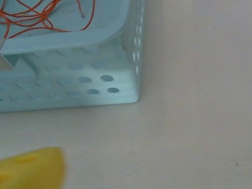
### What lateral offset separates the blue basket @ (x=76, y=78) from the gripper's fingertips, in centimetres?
5.6cm to the left

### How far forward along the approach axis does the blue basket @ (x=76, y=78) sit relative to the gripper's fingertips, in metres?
0.067m

